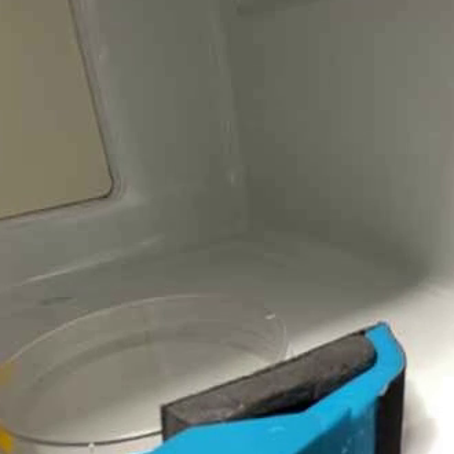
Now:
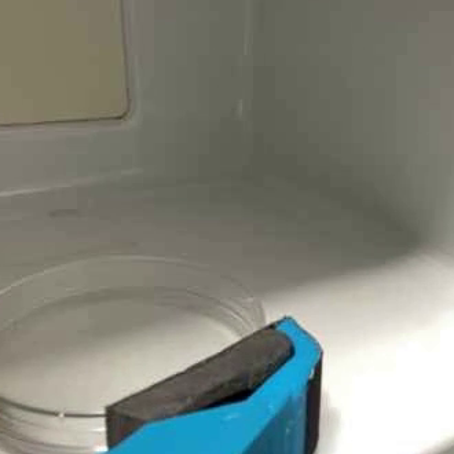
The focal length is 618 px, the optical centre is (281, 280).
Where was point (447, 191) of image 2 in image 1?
[444, 213]
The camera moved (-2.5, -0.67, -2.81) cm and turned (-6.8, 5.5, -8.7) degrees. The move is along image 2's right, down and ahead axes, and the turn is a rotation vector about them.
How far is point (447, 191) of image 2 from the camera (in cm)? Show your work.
Match in image 1: (444, 213)
Lens distortion: small
With the camera's turn undone = (444, 213) rotated by (6.8, -5.5, 8.7) degrees = (398, 161)
Shift in x = 398 − 447 = -49 px
Pixels from centre = 398 − 281 = 117 px
Depth = (focal length × move right − pixels from centre × move ahead) ÷ shift = (618 × (-2.5) − 117 × (-2.81)) ÷ (-49) = (-1545 − (-328.77)) ÷ (-49) = -1216.23 ÷ (-49) = 24.8 cm
